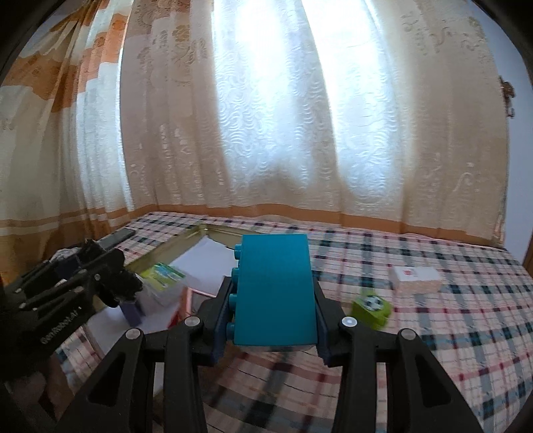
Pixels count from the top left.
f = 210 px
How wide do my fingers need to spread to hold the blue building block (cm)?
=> 3.7 cm.
